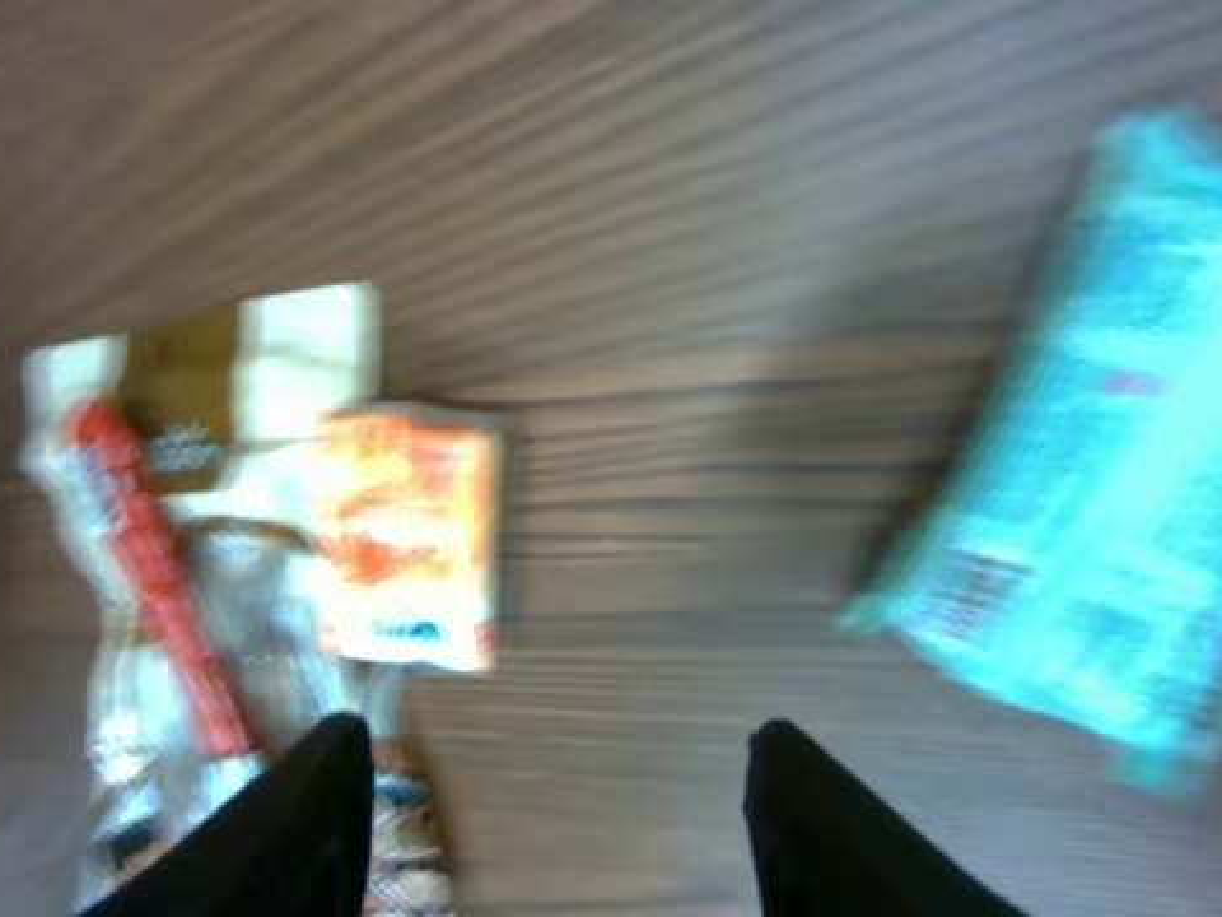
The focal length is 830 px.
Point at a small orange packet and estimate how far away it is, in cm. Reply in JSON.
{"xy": [408, 541], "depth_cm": 23.3}
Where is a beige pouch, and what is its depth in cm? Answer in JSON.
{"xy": [283, 485], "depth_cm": 25.9}
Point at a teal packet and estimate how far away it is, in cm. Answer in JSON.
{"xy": [1149, 510], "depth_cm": 17.0}
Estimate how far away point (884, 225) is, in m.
0.199
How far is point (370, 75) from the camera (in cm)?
24.4
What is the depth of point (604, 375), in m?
0.234
